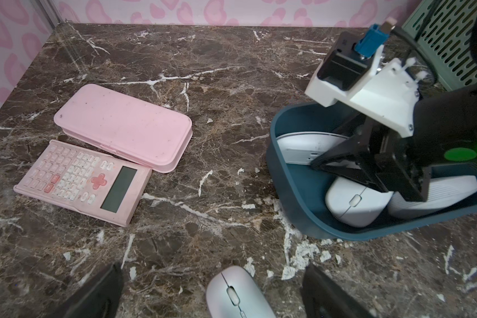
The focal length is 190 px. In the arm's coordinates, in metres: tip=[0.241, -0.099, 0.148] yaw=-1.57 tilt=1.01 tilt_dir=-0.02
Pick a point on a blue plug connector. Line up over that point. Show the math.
Blue plug connector: at (367, 43)
Going straight down, the gripper lands at: (206, 281)
Gap right in the image ≈ 0.121 m
Gap up in the image ≈ 0.145 m
Image right, in the arm's axes = (cos(yaw), sin(yaw)) = (cos(-1.57), sin(-1.57)) = (0.001, -1.000)
Image up, in the arm's axes = (-sin(yaw), cos(yaw)) = (1.000, 0.001)
Move = gap right × image right + gap up × image up = 0.121 × (0.001, -1.000) + 0.145 × (1.000, 0.001) = (0.145, -0.121) m
New position = tip + move = (0.241, -0.099) + (0.145, -0.121) = (0.386, -0.220) m
Distance to move = √(0.145² + (-0.121)²) = 0.189 m
Lined up to begin with (within 0.02 m)? 0.189 ≥ 0.02, so no
